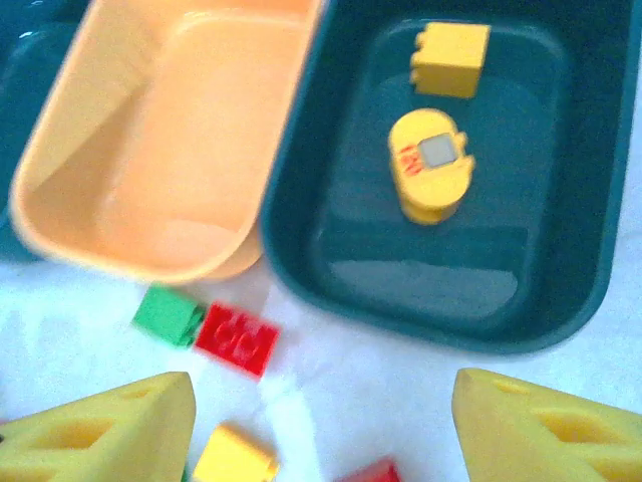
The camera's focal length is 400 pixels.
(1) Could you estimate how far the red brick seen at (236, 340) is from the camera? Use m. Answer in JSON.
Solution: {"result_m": 0.237}
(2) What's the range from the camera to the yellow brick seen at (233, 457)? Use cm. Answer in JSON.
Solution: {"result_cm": 22.5}
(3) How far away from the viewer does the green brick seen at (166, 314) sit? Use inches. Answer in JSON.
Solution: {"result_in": 10.2}
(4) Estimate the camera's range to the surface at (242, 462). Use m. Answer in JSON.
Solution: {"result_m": 0.223}
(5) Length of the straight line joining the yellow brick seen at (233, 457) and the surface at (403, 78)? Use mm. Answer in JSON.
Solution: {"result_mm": 271}
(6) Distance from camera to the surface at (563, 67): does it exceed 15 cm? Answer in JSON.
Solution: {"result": true}
